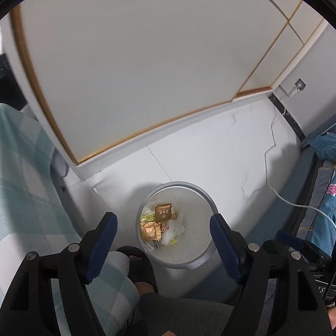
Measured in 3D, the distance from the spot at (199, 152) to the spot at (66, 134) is 52.3 cm.
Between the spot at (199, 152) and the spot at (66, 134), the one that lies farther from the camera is the spot at (199, 152).
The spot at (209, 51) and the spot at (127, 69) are 22.4 cm apart.
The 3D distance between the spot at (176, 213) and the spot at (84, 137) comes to 35.3 cm.
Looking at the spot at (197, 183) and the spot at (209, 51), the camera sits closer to the spot at (209, 51).
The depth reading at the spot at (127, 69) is 25.3 cm.
